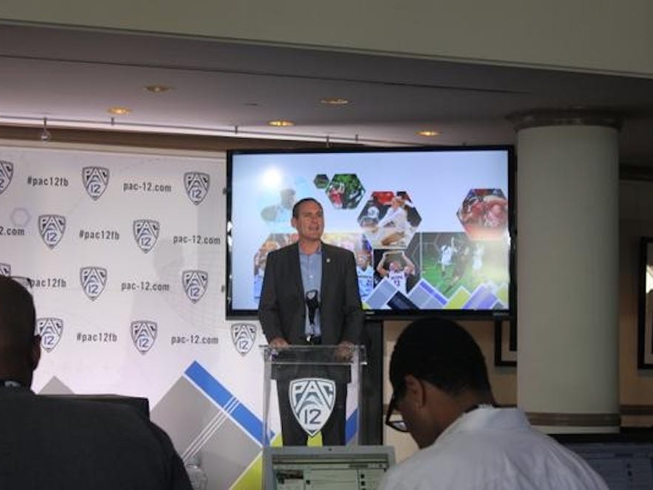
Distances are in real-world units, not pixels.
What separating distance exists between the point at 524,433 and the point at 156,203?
20.5 ft

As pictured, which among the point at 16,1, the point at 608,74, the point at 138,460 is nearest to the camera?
the point at 138,460

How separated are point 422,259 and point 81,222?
2185mm

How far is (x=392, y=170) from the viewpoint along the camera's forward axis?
7998 mm

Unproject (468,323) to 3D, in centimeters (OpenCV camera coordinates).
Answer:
(105, 58, 951)

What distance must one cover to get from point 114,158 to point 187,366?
1.43m

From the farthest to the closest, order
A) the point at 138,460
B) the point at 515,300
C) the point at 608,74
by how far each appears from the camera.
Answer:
the point at 515,300, the point at 608,74, the point at 138,460

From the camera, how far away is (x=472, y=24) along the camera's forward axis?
20.6ft

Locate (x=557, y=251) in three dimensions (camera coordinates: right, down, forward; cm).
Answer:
(133, 4, 745)

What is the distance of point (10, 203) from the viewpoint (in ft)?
26.5

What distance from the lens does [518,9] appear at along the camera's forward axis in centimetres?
640

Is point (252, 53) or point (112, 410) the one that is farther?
point (252, 53)

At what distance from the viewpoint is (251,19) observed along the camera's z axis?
5840 millimetres

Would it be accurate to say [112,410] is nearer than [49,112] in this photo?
Yes

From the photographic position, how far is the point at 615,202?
24.7 ft

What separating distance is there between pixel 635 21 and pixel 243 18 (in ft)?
6.99

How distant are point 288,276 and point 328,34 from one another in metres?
1.96

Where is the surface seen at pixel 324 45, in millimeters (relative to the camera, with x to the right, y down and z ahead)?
(-10, -920, 5953)

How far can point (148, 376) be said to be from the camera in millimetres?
8260

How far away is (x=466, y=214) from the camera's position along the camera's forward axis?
8.00 metres

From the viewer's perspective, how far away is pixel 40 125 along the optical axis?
8291mm

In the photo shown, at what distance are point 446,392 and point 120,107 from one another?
562cm

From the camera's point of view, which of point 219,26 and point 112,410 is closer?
point 112,410
